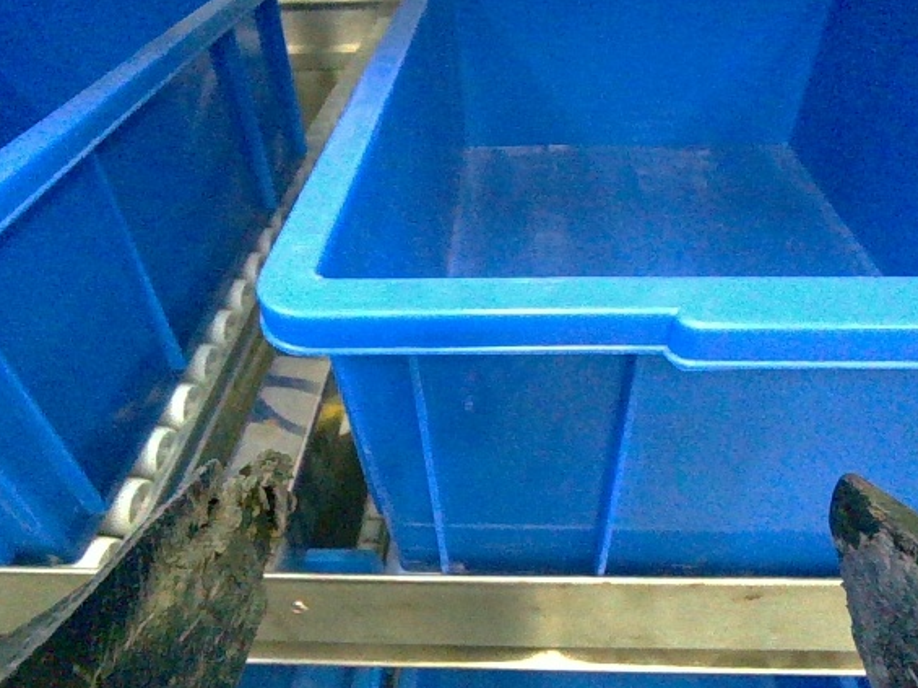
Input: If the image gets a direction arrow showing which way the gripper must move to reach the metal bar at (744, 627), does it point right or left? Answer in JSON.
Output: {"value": "right"}
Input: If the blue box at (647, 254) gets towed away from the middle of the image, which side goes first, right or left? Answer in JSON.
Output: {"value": "right"}
